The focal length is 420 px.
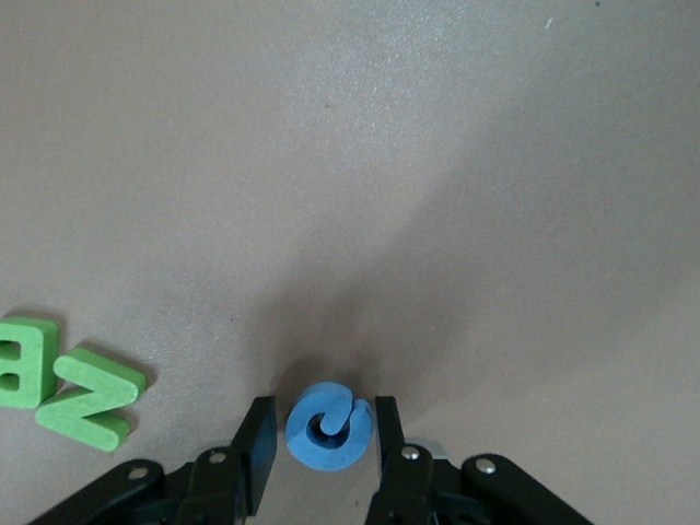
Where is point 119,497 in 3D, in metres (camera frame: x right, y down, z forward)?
(-0.054, 0.054, 0.098)

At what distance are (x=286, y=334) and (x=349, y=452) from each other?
0.163 feet

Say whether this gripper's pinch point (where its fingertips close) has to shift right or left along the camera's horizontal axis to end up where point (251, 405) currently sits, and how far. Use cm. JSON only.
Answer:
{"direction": "left", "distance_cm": 2.8}

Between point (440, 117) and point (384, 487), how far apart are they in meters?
0.118

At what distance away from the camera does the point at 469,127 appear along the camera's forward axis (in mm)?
150

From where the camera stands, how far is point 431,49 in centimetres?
14.6

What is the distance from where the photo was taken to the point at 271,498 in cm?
16.8

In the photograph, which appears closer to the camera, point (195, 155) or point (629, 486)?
point (195, 155)

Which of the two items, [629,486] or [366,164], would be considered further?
[629,486]

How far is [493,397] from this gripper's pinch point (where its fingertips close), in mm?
66

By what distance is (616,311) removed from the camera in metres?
0.161

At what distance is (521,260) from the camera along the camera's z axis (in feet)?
0.516

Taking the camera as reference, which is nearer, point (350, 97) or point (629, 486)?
point (350, 97)

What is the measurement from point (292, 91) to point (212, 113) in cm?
2.9

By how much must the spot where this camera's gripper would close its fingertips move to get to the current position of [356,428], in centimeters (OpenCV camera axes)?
(1.2, 0.1, -0.8)

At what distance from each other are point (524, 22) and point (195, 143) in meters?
0.123

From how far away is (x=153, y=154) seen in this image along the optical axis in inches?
5.87

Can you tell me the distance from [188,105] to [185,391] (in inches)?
4.14

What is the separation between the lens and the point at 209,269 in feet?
0.509

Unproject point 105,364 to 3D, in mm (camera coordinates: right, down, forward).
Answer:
(-91, 37, 155)

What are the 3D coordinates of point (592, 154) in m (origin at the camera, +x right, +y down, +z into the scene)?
(0.087, -0.040, 0.152)

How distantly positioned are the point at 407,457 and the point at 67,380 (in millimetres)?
132

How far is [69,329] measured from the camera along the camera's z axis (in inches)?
6.18

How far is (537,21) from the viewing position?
0.478ft

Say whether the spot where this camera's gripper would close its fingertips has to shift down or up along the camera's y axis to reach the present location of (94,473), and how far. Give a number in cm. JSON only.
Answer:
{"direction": "down", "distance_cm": 2.3}
